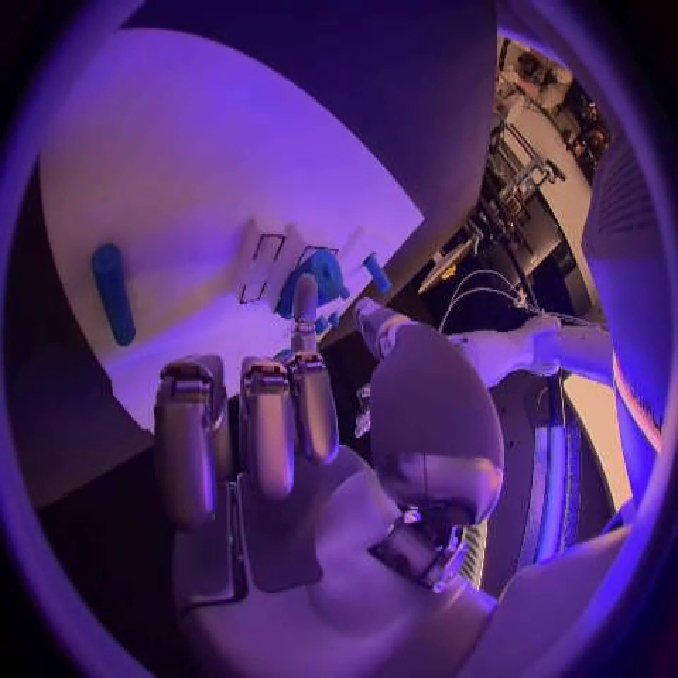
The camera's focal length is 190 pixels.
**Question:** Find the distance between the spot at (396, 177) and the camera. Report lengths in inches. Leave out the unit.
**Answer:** 6.1

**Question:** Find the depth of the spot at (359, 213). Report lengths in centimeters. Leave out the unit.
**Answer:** 16.8

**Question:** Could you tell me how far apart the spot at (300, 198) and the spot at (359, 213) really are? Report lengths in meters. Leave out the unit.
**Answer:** 0.074

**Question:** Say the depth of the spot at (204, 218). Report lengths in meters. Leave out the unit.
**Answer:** 0.080

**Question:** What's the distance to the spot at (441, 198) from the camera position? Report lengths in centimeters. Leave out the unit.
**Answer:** 25.9

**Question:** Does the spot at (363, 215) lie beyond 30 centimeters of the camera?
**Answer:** no

